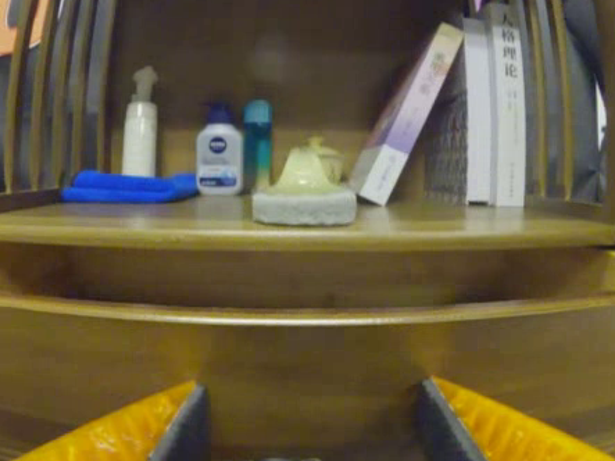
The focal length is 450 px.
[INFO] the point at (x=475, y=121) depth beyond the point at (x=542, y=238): 0.170 m
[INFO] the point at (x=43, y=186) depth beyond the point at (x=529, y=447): 0.339 m
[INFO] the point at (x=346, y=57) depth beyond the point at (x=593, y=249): 0.277 m
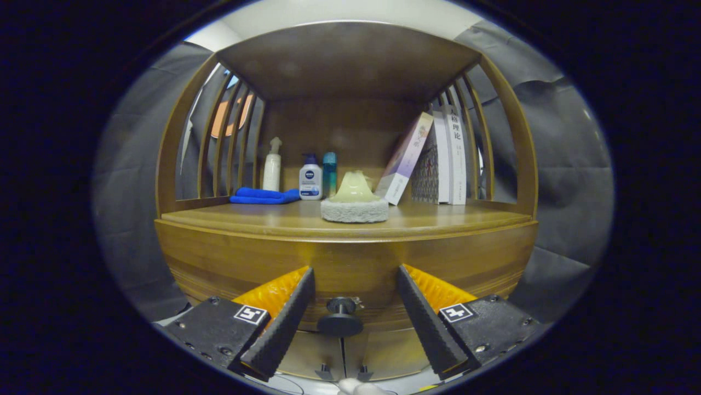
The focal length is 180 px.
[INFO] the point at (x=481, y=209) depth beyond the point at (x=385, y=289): 0.102 m
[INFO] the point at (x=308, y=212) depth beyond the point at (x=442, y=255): 0.102 m
